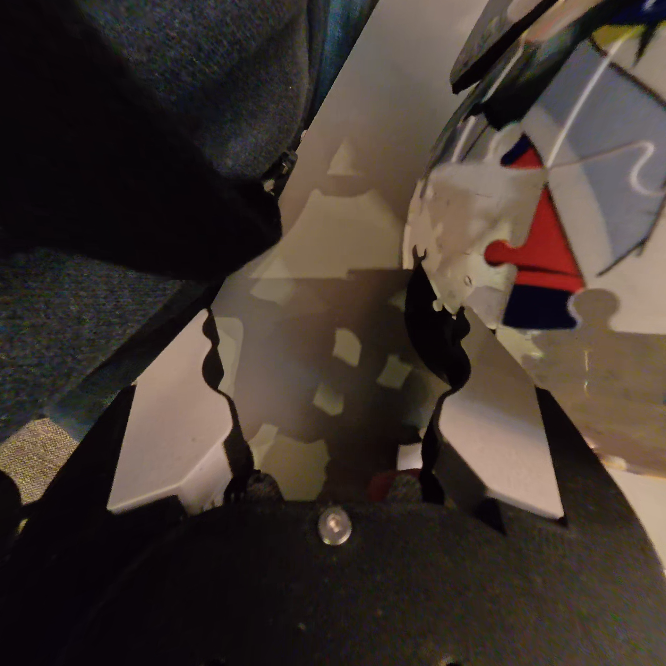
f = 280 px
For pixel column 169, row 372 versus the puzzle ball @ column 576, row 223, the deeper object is pixel column 169, row 372.
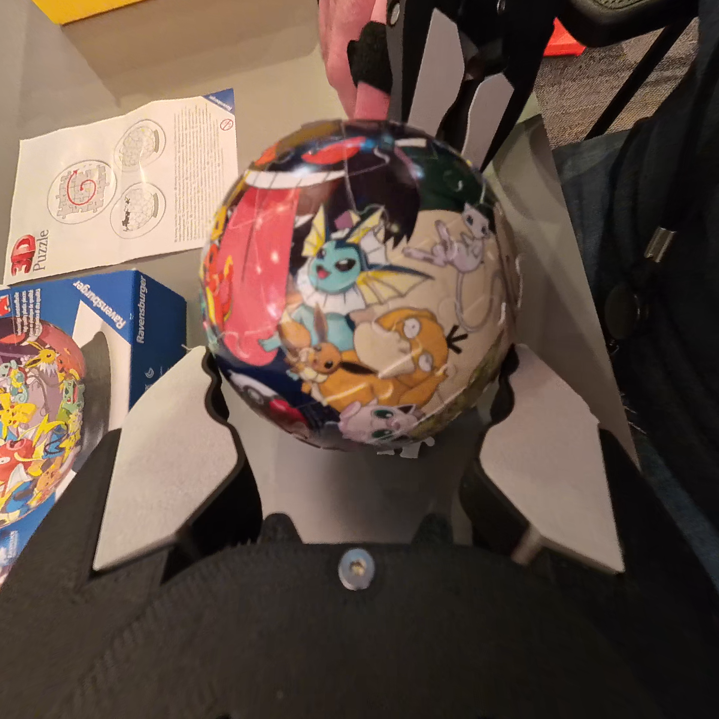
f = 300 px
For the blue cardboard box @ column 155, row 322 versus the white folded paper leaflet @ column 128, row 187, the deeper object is the white folded paper leaflet.
